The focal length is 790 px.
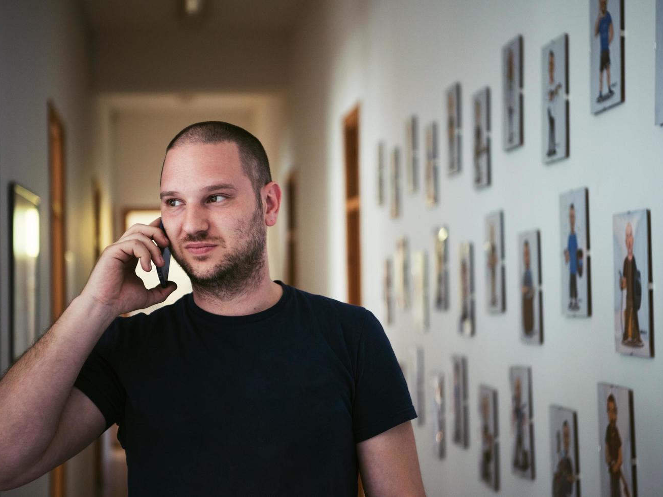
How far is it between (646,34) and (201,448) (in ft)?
4.79

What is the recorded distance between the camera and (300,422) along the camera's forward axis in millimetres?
1547

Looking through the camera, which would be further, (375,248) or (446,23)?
(375,248)

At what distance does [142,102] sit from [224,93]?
107 inches

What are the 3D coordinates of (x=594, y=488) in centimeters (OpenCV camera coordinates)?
(77, 70, 232)

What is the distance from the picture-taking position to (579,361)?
7.96ft

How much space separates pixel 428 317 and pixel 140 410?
2757mm

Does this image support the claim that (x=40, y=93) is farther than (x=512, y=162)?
Yes

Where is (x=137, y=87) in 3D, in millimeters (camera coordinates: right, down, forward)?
(-2240, -1851, 9102)

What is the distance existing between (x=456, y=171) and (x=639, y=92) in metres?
1.61

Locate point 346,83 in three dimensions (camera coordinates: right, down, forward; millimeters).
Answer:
(116, -1296, 6227)

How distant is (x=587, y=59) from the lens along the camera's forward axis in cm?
232

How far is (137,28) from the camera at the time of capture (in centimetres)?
901

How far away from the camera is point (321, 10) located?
24.0 feet

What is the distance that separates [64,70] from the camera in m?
6.42

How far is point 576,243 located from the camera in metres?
2.41

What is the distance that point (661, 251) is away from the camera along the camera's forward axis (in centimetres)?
194

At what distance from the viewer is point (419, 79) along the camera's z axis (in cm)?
423

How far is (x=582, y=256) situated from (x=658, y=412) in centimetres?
55

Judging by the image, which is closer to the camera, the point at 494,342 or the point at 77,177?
the point at 494,342

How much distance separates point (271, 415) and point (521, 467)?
1624 mm

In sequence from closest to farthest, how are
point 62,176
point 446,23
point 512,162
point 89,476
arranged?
point 512,162
point 446,23
point 62,176
point 89,476

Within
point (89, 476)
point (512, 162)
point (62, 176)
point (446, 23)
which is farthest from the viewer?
point (89, 476)
